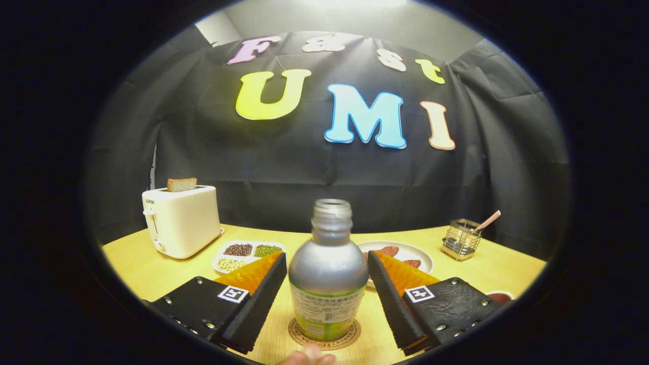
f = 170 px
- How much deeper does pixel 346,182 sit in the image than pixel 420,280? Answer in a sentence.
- The camera's distance to pixel 346,182 is greater than its distance to pixel 420,280 by 493 millimetres.
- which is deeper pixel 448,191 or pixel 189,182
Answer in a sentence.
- Of pixel 448,191 and pixel 189,182, the one farther from the camera is pixel 448,191.
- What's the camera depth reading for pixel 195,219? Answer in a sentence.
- From the look of it, pixel 195,219 is 278 millimetres from the camera.
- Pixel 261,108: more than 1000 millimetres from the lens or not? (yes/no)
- no
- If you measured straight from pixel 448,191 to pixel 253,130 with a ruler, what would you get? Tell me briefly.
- distance from pixel 448,191 to pixel 253,130 is roughly 887 millimetres
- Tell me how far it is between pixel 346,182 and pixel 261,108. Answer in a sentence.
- The segment joining pixel 346,182 and pixel 261,108 has a length of 458 millimetres.
